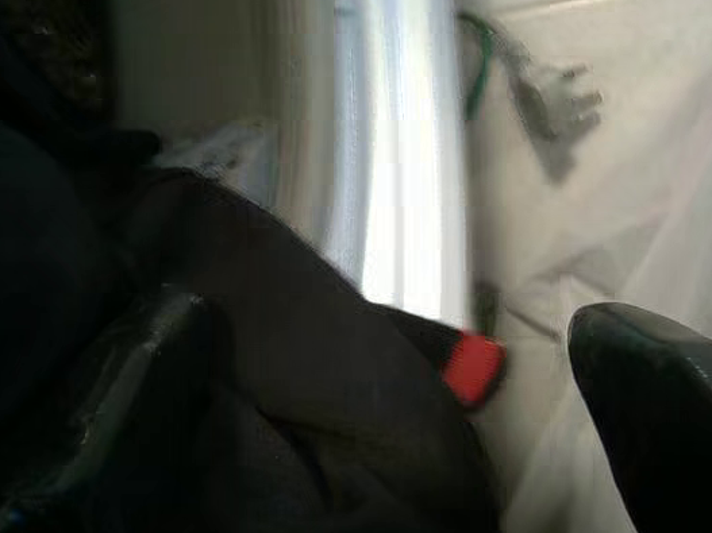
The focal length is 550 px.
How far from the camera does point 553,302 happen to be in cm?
42.3

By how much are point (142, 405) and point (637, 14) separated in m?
0.343

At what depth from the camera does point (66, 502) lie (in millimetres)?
57

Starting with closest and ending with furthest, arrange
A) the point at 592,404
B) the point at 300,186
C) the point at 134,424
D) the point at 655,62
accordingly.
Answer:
the point at 134,424 < the point at 592,404 < the point at 300,186 < the point at 655,62

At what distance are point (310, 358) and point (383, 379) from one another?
1.4 centimetres

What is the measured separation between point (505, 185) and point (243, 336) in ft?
1.079

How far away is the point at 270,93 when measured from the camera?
0.660 ft

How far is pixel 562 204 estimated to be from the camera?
1.271 ft

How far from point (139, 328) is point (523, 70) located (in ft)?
1.103

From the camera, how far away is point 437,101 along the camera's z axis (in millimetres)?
213

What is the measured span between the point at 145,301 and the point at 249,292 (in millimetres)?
30

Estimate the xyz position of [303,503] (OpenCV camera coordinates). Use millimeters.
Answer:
(-9, 40, 92)

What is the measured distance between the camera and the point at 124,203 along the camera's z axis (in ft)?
0.390

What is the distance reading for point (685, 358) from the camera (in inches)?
2.82

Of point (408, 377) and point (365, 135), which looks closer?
point (408, 377)

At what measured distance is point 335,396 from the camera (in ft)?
0.335

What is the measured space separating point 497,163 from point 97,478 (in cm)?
36.7

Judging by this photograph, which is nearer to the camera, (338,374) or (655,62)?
(338,374)

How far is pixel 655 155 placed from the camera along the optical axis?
1.110 ft

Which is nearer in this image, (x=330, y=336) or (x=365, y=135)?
(x=330, y=336)

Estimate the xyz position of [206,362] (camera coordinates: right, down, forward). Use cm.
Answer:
(-2.6, 1.6, 9.3)

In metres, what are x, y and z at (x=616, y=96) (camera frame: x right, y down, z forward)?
(0.157, -0.103, 0.336)

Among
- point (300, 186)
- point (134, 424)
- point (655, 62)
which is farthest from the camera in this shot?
point (655, 62)
